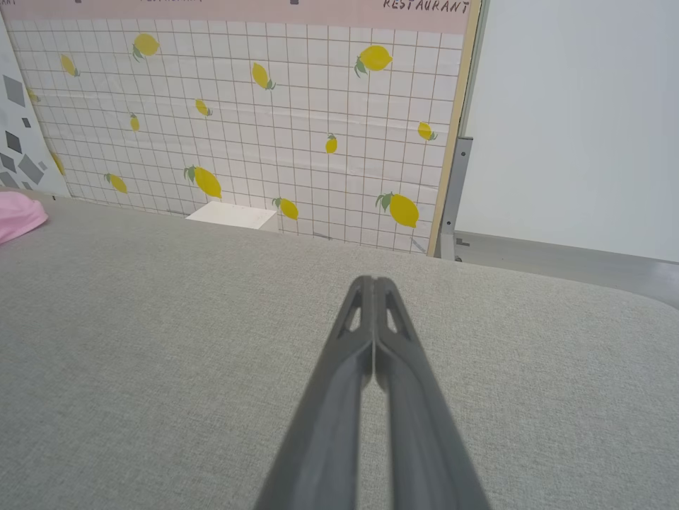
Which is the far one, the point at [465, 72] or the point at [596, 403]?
the point at [465, 72]
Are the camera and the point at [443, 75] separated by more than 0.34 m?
yes
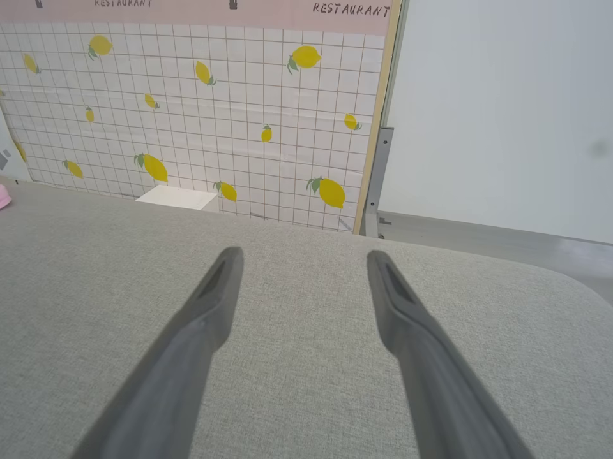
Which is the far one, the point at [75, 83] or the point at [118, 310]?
the point at [75, 83]
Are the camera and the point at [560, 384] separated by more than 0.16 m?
yes
